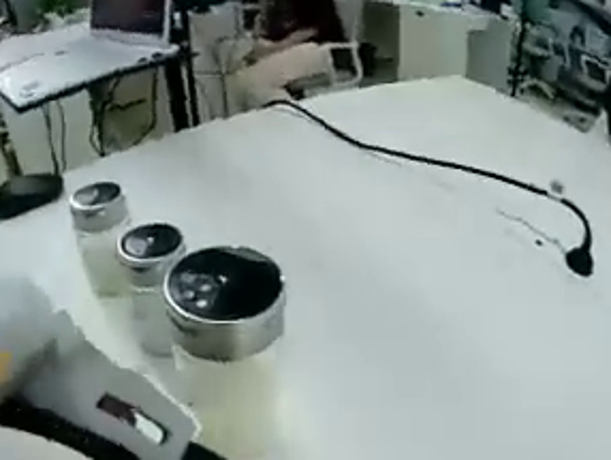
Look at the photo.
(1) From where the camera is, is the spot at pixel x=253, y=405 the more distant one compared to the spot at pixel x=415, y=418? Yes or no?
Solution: No
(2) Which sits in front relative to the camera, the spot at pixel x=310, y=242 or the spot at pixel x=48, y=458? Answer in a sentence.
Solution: The nearer to the camera, of the spot at pixel x=310, y=242 and the spot at pixel x=48, y=458, is the spot at pixel x=48, y=458.
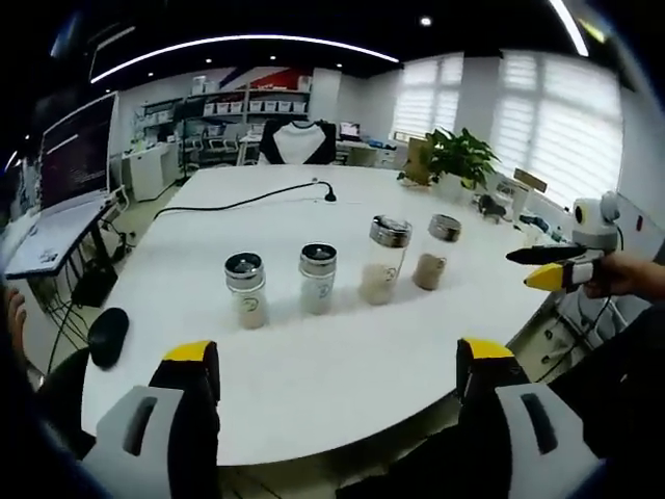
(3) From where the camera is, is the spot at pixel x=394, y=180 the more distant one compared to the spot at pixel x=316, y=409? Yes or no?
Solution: Yes
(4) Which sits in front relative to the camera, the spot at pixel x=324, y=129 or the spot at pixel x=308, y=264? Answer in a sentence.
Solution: The nearer to the camera, of the spot at pixel x=324, y=129 and the spot at pixel x=308, y=264, is the spot at pixel x=308, y=264.
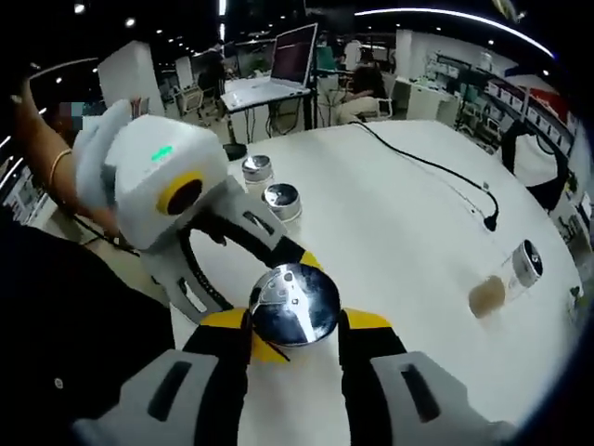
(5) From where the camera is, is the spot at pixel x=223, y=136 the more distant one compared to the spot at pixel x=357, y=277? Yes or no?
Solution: Yes
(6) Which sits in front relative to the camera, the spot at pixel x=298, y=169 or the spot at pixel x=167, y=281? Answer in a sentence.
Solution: The nearer to the camera, of the spot at pixel x=298, y=169 and the spot at pixel x=167, y=281, is the spot at pixel x=167, y=281.
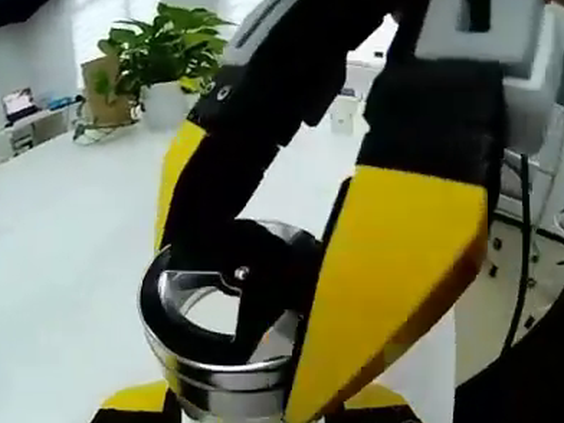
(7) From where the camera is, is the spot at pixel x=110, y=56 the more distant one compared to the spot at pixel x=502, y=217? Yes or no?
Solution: No
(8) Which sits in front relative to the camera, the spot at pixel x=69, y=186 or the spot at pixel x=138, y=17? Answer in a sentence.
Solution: The nearer to the camera, of the spot at pixel x=69, y=186 and the spot at pixel x=138, y=17, is the spot at pixel x=69, y=186.
